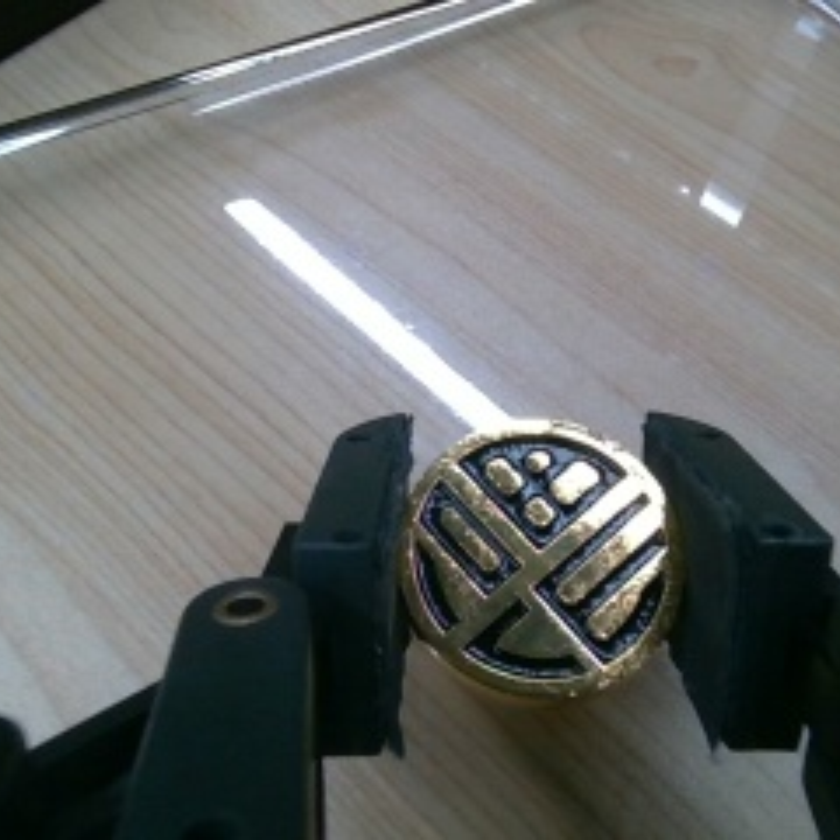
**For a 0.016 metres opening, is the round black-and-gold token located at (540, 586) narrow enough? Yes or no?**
no

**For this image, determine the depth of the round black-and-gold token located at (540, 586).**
That's 0.071 metres.

